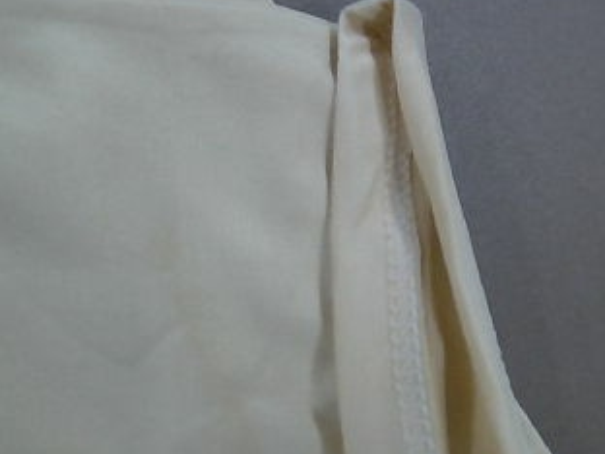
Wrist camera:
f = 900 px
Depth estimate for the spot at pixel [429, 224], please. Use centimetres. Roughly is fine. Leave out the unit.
22
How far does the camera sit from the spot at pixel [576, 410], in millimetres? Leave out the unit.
218
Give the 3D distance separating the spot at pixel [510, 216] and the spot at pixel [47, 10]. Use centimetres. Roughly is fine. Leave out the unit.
12
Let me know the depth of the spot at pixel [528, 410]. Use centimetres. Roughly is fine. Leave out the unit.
22
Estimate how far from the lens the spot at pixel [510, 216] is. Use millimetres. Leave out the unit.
231
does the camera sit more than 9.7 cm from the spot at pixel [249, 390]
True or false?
True
